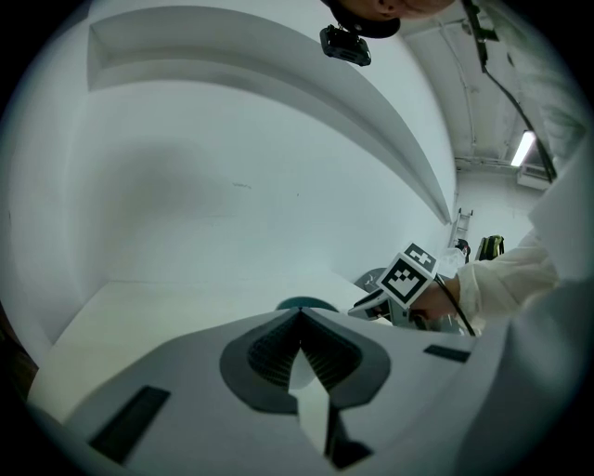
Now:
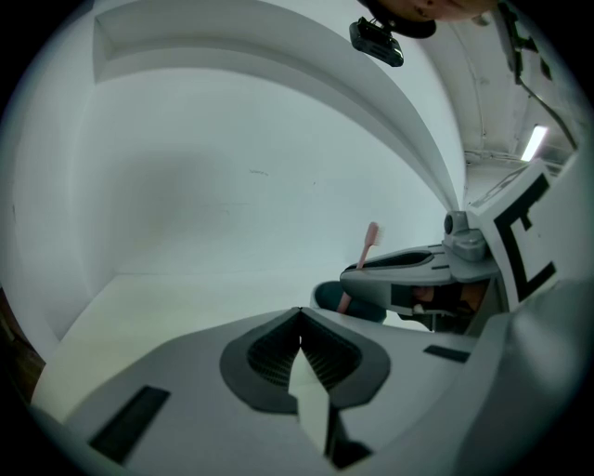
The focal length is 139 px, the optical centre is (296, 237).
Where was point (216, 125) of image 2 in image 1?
[203, 138]
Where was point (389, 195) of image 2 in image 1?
[376, 205]
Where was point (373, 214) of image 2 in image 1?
[360, 224]
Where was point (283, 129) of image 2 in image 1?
[269, 142]
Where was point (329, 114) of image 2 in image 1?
[315, 126]
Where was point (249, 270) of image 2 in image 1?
[233, 278]
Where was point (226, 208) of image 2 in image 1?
[211, 219]
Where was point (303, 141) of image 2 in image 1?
[289, 153]
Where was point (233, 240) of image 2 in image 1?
[217, 249]
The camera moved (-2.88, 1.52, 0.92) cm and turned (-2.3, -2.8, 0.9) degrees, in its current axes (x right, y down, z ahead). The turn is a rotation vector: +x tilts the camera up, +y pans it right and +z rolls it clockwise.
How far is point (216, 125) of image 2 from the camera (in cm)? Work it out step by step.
In image 1: (203, 138)
Lens distortion: too large to triangulate
Estimated depth ~ 25.4 cm
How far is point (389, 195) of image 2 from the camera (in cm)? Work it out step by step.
In image 1: (376, 205)
Lens distortion: too large to triangulate
Estimated depth ~ 60.5 cm
